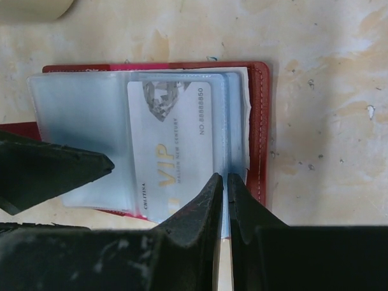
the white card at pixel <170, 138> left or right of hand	left
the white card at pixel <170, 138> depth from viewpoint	15.6 centimeters
